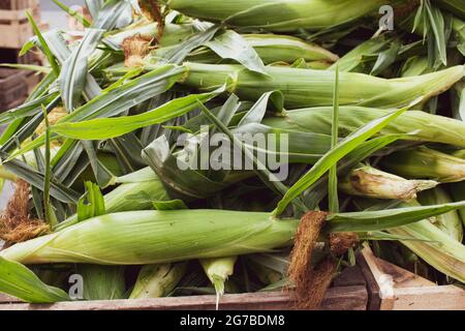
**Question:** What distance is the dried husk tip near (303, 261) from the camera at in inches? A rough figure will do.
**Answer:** Around 30 inches.

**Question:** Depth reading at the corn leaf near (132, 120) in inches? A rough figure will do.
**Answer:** Around 32 inches.

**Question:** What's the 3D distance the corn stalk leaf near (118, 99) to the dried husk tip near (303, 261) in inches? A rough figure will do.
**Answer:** Around 10 inches.

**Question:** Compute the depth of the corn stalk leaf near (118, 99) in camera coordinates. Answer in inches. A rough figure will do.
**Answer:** Around 35 inches.

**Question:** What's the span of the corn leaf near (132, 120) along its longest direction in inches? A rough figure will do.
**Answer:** Around 7 inches.

